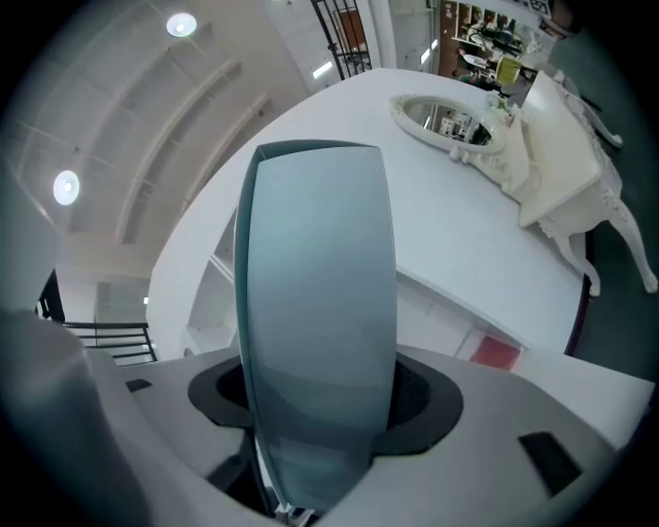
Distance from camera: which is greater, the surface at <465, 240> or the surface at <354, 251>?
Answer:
the surface at <465, 240>
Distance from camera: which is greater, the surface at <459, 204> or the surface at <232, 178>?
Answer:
the surface at <232, 178>
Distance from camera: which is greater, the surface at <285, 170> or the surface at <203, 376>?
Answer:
the surface at <285, 170>
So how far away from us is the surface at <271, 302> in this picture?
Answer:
About 7.5 centimetres from the camera.
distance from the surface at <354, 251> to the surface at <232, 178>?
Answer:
Best guess: 146.3 centimetres.
